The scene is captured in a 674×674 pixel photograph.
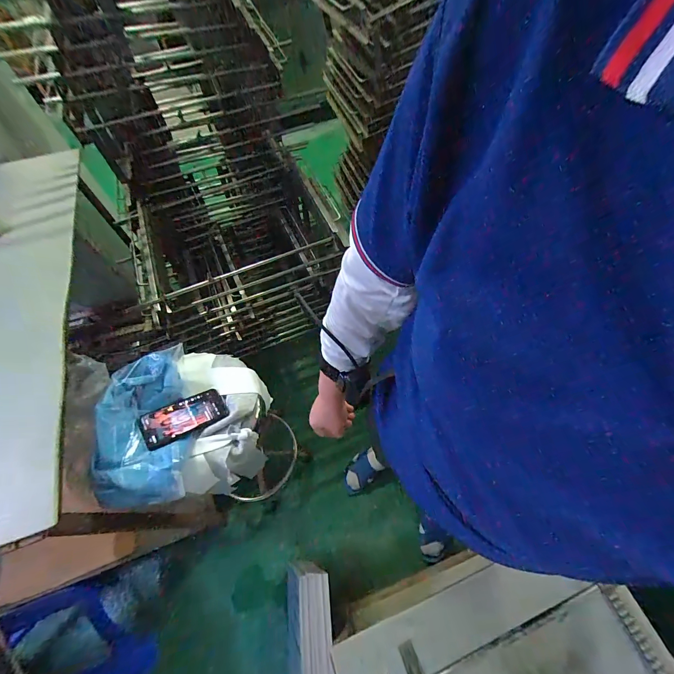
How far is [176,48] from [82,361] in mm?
1132

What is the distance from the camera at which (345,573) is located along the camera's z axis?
109.3cm

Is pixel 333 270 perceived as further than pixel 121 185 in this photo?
No

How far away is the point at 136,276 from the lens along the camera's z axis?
4.200ft

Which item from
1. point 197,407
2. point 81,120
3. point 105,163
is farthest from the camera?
point 105,163

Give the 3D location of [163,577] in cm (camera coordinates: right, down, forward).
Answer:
(-55.0, 76.0, 104.5)

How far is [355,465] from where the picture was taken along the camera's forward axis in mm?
1236

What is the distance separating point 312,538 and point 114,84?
1560 mm

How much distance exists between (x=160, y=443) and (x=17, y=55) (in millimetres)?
1093

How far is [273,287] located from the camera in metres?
1.056

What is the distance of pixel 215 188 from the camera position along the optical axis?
1.379m

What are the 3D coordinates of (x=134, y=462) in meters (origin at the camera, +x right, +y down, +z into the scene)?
(-0.373, 0.230, 0.608)

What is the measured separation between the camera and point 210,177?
1.324 metres

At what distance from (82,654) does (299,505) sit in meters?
0.662

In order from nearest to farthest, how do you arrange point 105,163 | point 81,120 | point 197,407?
point 197,407 → point 81,120 → point 105,163

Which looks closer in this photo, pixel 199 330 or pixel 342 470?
pixel 199 330

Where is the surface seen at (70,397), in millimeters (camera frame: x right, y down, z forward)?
(-526, 120, 651)

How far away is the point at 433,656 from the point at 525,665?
0.187m

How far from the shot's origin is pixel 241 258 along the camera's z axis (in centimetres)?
140.3

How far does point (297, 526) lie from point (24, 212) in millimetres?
1268

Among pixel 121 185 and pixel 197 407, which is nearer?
pixel 197 407

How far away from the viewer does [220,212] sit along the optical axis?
1278 millimetres

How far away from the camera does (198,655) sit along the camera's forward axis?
1009 millimetres
